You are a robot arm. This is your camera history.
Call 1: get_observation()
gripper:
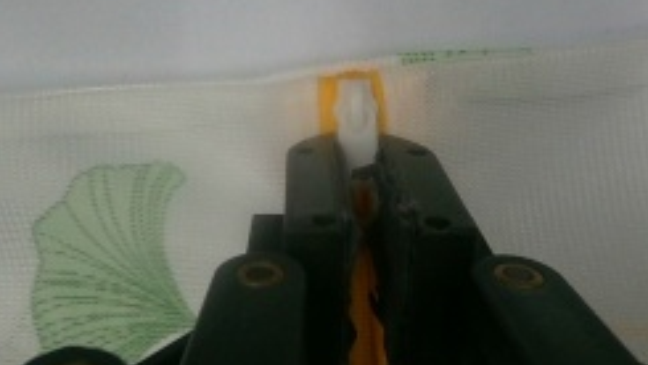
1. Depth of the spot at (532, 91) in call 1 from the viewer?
12.5 centimeters.
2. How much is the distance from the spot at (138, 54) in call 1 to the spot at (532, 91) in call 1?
8.6 centimeters.
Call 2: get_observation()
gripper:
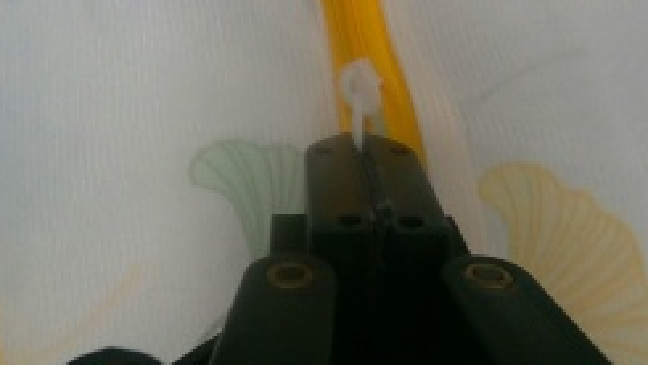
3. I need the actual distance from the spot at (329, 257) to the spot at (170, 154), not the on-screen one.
6.7 centimeters.
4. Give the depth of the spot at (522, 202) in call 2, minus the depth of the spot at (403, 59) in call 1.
2.3 centimeters.
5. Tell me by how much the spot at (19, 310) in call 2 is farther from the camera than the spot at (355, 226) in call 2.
4.1 centimeters.
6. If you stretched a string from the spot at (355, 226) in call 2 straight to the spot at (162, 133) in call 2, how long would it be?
7.2 centimeters.
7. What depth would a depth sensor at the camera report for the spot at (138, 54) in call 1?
12.4 centimeters.
